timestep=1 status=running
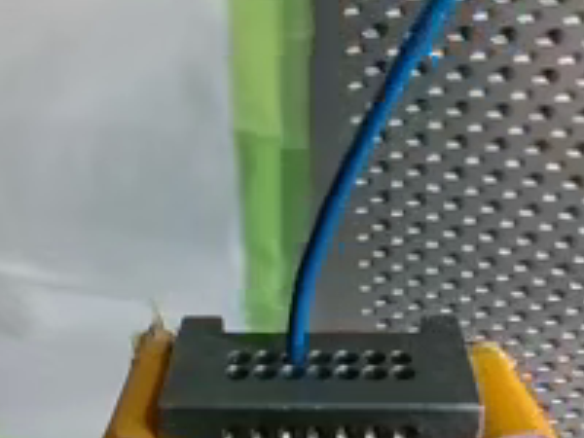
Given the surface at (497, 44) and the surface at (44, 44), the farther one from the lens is the surface at (44, 44).
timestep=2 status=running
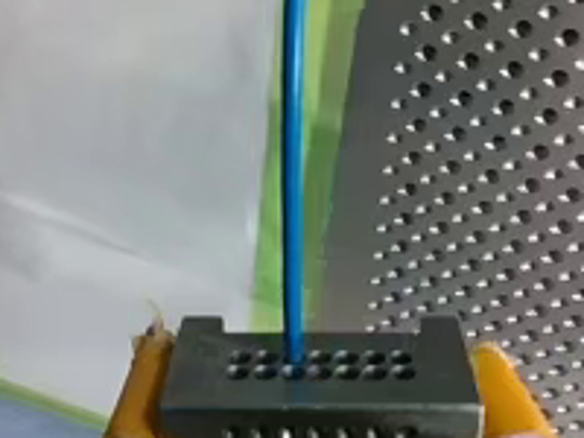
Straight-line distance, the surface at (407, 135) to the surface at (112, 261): 25.4 cm.
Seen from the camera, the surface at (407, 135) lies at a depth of 44.1 cm.
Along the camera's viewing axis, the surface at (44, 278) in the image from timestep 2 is 65.5 cm out.
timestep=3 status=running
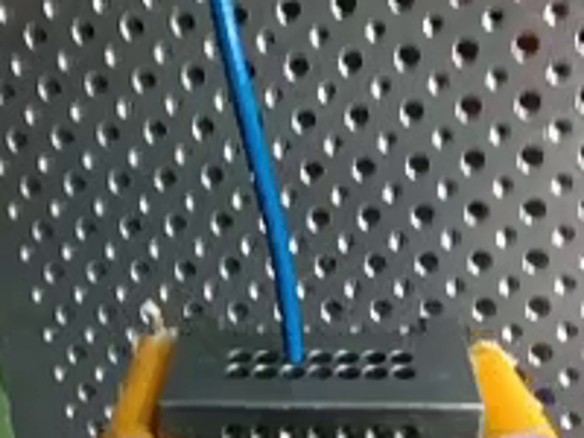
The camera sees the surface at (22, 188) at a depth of 36.6 cm.
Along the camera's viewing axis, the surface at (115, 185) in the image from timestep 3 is 35.7 cm out.
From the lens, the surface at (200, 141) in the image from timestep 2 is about 50.1 cm away.
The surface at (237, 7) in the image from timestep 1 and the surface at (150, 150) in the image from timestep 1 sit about 11.3 cm from each other.
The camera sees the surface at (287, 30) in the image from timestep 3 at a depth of 31.3 cm.
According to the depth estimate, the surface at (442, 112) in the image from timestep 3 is 31.1 cm from the camera.
